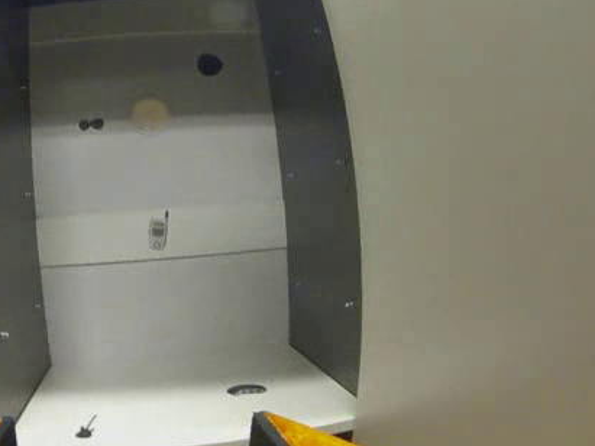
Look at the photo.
* **the cabinet seen at x=148, y=173 z-depth:** 61.6 centimeters
* **the spot at x=323, y=73 z-depth:** 46.1 centimeters
* **the spot at x=287, y=123 z-depth:** 60.2 centimeters
* **the spot at x=484, y=284 z-depth:** 25.7 centimeters
* **the spot at x=177, y=47 z-depth:** 61.5 centimeters
* **the spot at x=80, y=377 z-depth:** 52.6 centimeters
